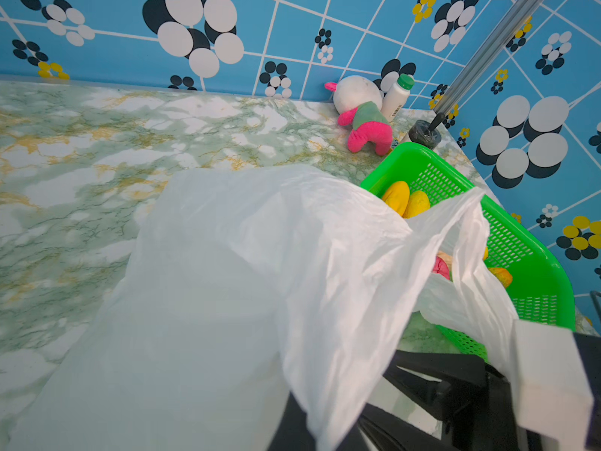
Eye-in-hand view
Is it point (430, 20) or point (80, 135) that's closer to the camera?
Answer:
point (80, 135)
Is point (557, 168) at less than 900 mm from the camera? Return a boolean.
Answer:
true
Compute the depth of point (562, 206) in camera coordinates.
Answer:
563 mm
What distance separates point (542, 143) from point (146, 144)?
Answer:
861 mm
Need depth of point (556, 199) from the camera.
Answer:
570 mm
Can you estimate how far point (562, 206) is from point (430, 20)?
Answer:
519 mm
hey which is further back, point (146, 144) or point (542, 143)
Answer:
point (542, 143)
